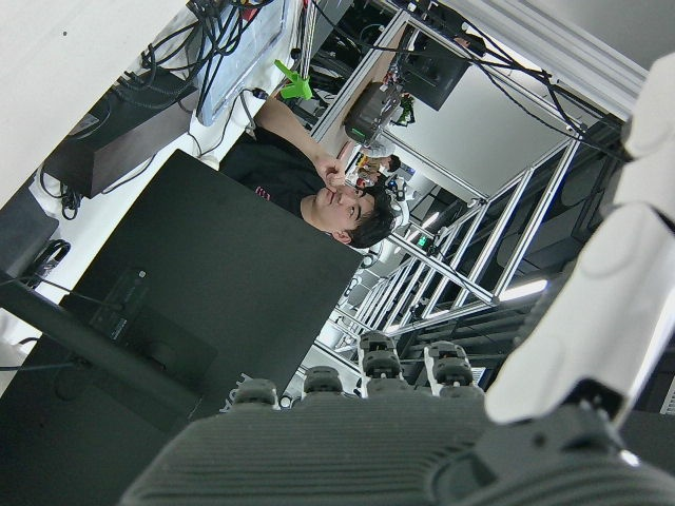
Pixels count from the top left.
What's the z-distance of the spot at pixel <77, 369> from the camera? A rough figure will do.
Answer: 63 centimetres
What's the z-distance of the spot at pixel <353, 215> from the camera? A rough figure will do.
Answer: 145 centimetres
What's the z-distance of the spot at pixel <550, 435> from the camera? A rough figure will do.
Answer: 8 centimetres
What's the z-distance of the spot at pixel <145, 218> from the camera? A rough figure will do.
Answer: 67 centimetres
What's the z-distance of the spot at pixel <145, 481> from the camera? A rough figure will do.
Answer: 9 centimetres
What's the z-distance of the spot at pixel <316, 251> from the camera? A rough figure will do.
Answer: 66 centimetres
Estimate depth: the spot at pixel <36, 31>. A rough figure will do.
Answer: 39 centimetres
